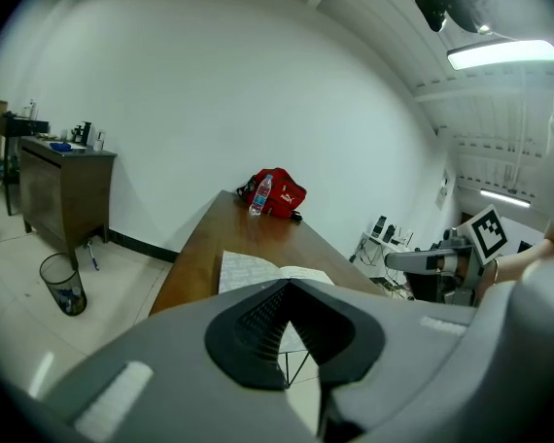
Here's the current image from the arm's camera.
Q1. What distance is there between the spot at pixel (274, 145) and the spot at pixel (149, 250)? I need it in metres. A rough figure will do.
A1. About 1.31 m

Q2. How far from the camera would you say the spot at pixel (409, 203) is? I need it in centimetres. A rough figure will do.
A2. About 164 cm

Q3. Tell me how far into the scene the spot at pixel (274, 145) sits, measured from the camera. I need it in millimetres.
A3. About 967 mm

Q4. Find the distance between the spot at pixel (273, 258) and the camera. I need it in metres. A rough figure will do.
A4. About 0.41 m

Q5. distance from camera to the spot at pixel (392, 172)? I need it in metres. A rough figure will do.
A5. About 1.34 m

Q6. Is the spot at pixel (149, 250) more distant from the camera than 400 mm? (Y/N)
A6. Y

